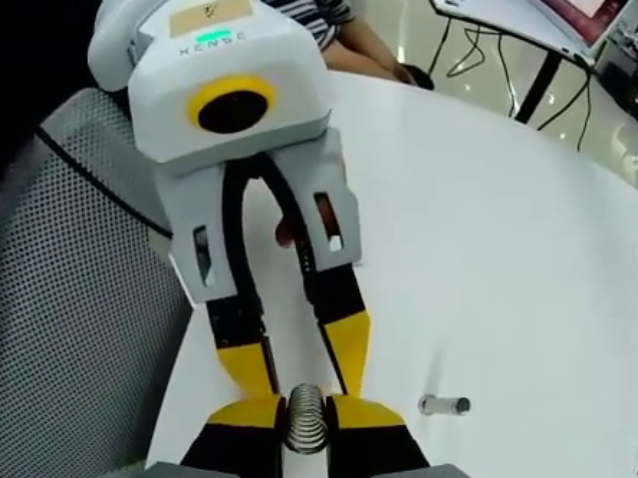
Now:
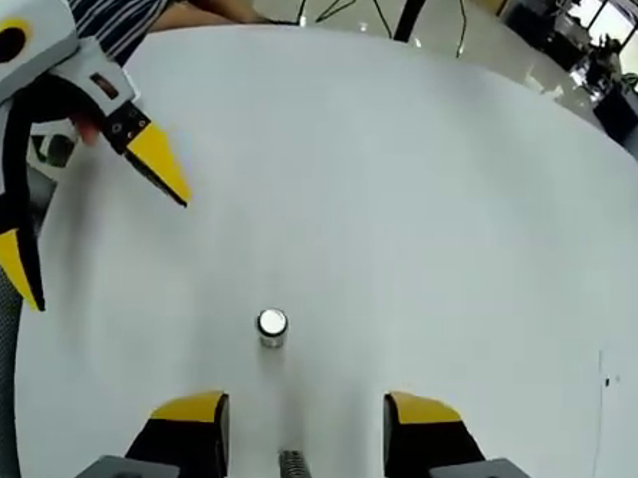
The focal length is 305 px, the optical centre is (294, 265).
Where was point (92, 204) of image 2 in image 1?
[279, 262]
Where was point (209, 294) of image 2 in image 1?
[399, 379]
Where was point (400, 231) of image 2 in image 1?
[538, 339]
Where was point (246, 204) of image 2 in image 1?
[435, 299]
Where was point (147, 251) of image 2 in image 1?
hidden
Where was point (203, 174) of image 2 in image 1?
[398, 260]
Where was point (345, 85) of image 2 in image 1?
[507, 182]
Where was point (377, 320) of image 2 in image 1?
[512, 412]
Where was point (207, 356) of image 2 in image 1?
hidden
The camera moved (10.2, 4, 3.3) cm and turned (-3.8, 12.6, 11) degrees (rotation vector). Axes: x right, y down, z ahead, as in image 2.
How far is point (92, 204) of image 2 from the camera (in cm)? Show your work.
Match in image 1: (279, 262)
Lens distortion: too large to triangulate
Depth by eye ≈ 21.4 cm
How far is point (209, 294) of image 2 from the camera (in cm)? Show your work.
Match in image 1: (399, 379)
Lens distortion: too large to triangulate
Depth by eye ≈ 19.6 cm
